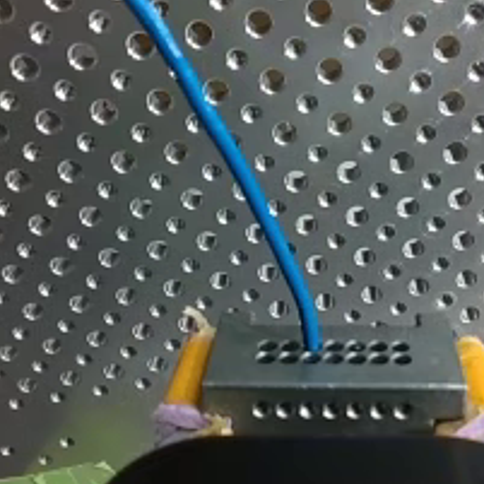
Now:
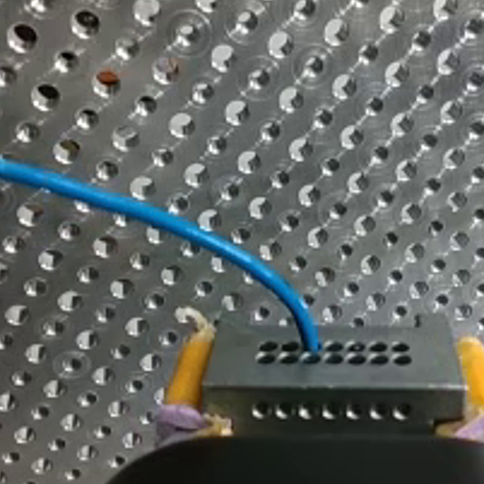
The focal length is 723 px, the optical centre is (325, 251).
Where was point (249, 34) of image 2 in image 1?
out of view
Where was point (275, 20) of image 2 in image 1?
out of view
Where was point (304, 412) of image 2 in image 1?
moved
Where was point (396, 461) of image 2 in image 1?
on the gripper
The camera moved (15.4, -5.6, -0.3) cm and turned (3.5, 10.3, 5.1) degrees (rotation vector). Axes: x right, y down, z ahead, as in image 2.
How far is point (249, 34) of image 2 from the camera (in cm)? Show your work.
In image 1: out of view, so can't triangulate
Estimated depth ≈ 24.6 cm
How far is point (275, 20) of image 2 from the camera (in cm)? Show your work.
In image 1: out of view, so can't triangulate
Estimated depth ≈ 24.5 cm
